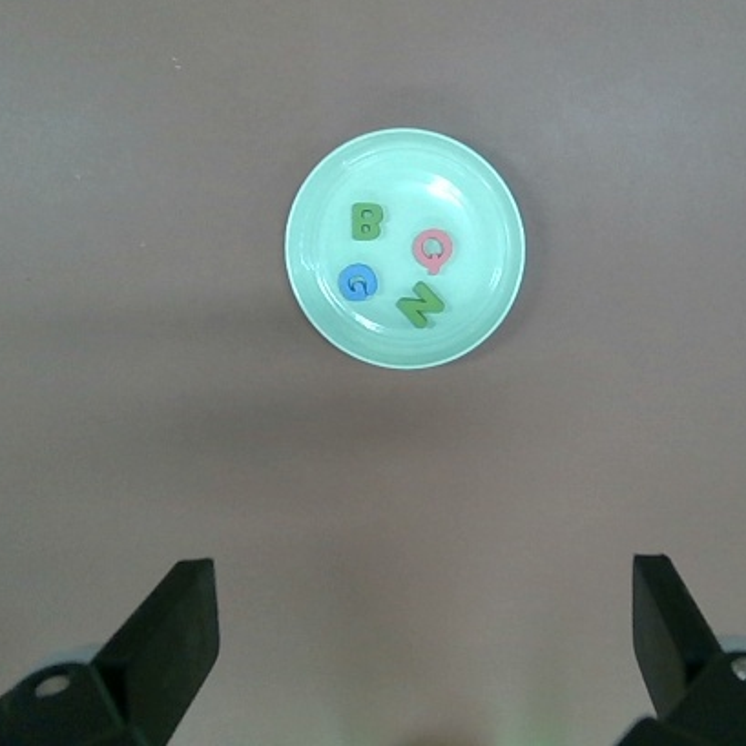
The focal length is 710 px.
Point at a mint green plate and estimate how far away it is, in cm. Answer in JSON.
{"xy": [404, 236], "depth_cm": 60.2}
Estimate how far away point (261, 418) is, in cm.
63.2
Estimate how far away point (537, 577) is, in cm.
64.9
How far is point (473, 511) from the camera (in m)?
0.641
